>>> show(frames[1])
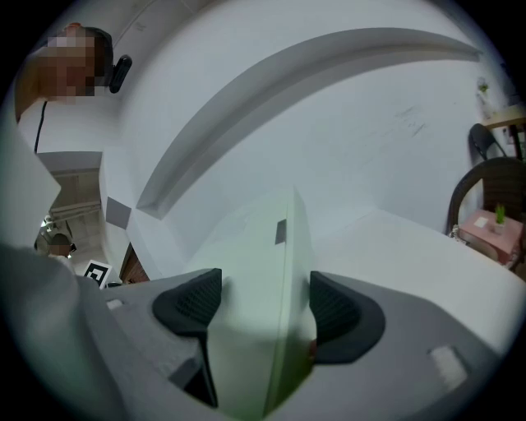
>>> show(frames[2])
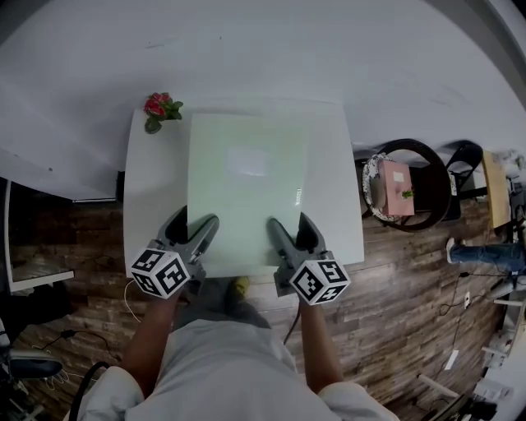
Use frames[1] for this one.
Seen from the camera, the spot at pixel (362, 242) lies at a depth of 42 cm.
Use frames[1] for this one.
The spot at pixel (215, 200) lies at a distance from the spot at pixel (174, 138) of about 38 cm.
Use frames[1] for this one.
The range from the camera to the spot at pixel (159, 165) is 55 cm.
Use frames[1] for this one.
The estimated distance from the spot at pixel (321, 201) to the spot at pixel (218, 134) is 61 cm.
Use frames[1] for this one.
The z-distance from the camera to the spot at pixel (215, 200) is 65 cm.
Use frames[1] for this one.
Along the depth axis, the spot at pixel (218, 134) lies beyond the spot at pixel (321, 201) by 9 cm.
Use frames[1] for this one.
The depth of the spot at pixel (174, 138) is 47 cm.
